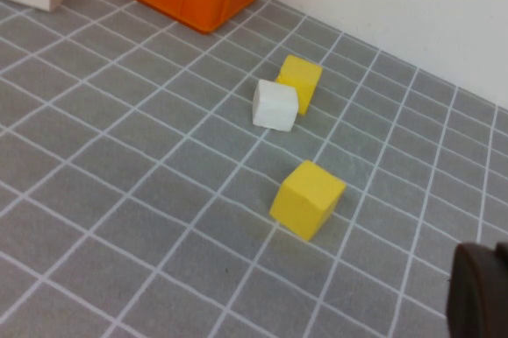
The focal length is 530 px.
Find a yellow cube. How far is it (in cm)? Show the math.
Pixel: (309, 193)
Endpoints: (286, 227), (324, 171)
Size in pixels = √((324 - 286)² + (227 - 171)²) = 68 px
Real size ≈ 4.9 cm
Depth = focal length · real size / size in pixels = 530 · 4.9 / 68 = 38.2 cm
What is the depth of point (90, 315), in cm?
29.0
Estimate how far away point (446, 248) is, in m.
0.413
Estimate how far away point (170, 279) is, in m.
0.320
